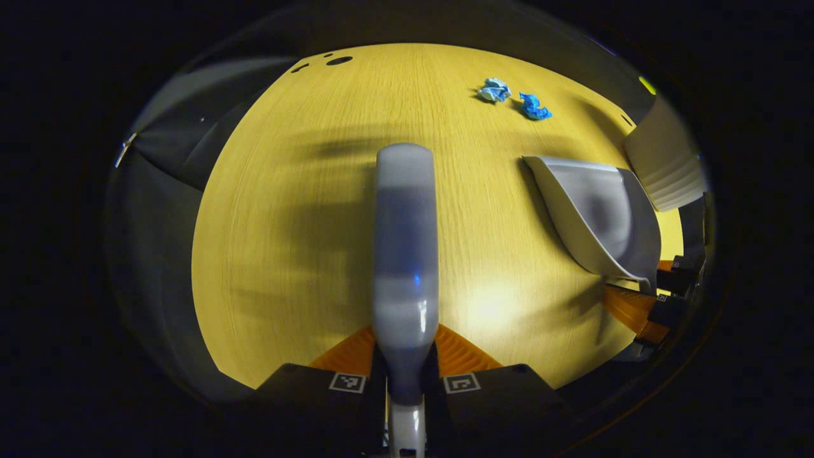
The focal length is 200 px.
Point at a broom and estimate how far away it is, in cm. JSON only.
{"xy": [406, 248], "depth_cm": 11.1}
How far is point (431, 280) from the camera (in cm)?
10.9
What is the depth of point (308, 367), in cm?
6.6
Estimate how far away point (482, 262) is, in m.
0.153
